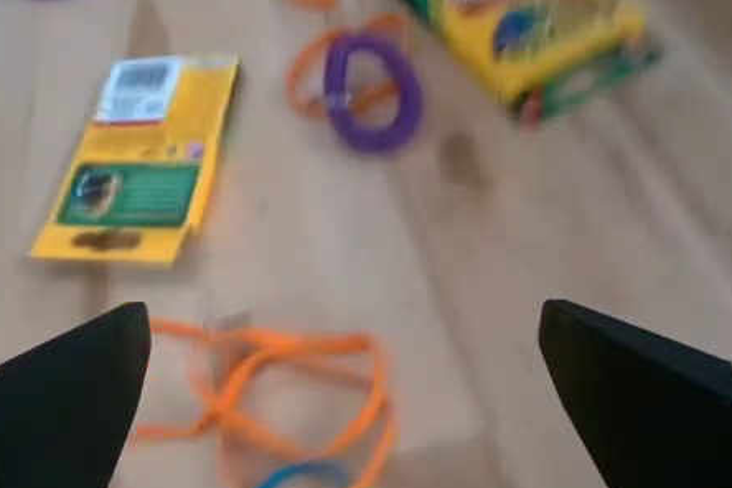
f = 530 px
1. left/right distance from the fingertips to the glossy crayon box at x=543, y=28
Measure in mm.
Centering the tool tip on the glossy crayon box at x=543, y=28 calls for a sideways translation of 91 mm to the right.
2. Advance the TCP 60 mm along its approach direction: would it remain short of the glossy crayon box at x=543, y=28?
yes
3. Operator here: in the gripper camera, should I jog up or down to aim at the glossy crayon box at x=543, y=28?
For the jaws to point directly at the glossy crayon box at x=543, y=28, the camera frame direction is up.
